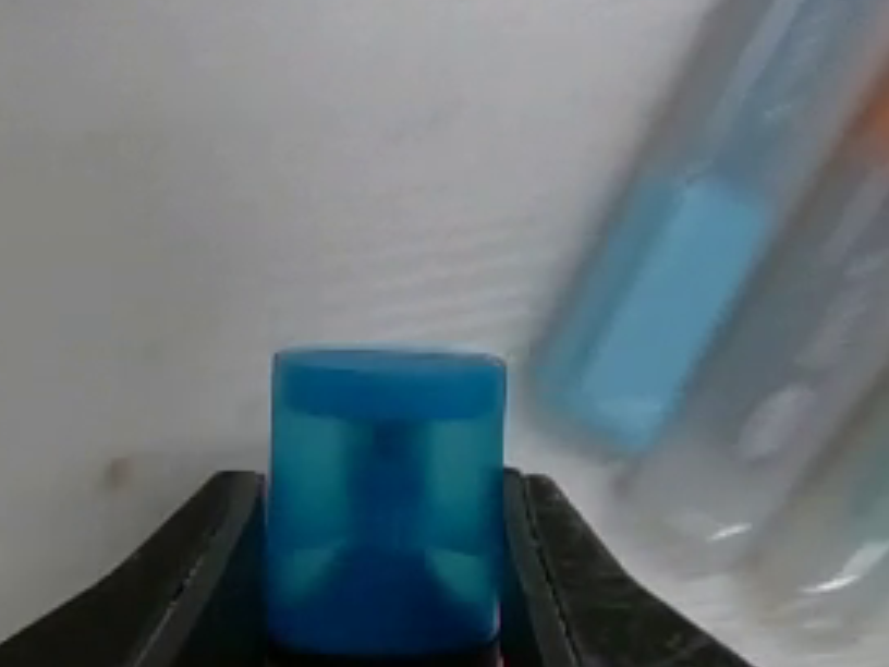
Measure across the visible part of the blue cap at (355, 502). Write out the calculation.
True size ≈ 2.4 cm
Endpoints: (269, 501), (498, 505)
Size in the image = √((498 − 269)² + (505 − 501)²) = 229 px
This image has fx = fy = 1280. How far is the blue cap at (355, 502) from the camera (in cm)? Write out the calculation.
Depth = focal length × true size ÷ size in the image = 1280 × 2.4 ÷ 229 = 13.4 cm
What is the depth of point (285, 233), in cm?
20.7
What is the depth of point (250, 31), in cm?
20.3
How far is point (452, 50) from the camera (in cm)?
20.8
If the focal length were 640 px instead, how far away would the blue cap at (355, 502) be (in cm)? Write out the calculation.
Depth = focal length × true size ÷ size in the image = 640 × 2.4 ÷ 229 = 6.7 cm
